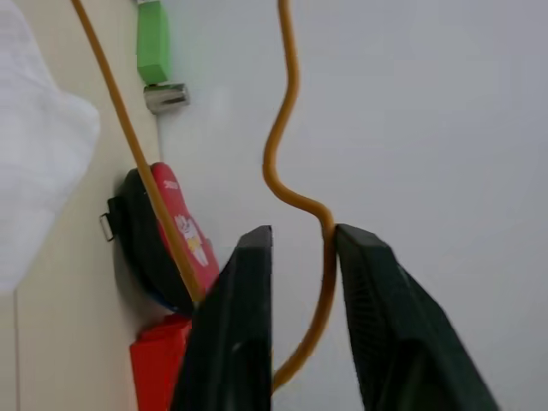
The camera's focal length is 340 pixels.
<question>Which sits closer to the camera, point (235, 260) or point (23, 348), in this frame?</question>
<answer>Point (235, 260) sits closer.</answer>
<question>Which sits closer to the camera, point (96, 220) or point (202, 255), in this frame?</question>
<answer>Point (96, 220) sits closer.</answer>
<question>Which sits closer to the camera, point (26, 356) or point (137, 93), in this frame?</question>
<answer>Point (26, 356) sits closer.</answer>
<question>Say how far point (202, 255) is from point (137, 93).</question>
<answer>Somewhere around 38.8 cm.</answer>
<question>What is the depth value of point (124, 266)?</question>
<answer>Around 47.4 cm.</answer>
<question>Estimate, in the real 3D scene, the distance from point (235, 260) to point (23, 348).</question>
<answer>The distance is about 30.2 cm.</answer>
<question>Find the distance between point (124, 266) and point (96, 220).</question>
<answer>Estimated: 8.6 cm.</answer>
